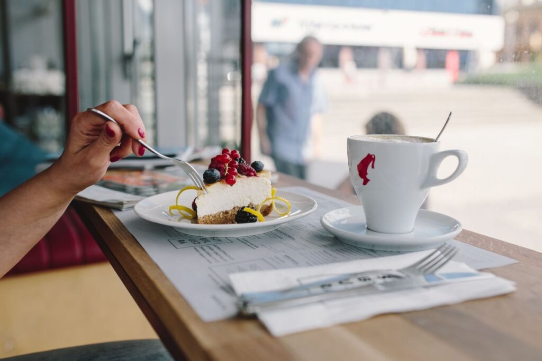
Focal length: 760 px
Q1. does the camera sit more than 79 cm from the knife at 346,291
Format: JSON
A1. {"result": false}

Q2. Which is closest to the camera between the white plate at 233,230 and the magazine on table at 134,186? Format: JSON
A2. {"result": "white plate"}

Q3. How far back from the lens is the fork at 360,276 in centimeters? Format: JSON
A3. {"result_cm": 63}

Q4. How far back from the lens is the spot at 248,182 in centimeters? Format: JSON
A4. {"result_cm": 85}

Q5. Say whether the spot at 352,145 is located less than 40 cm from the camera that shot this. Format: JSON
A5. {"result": false}

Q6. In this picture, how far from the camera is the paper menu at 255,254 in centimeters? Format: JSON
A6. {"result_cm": 72}

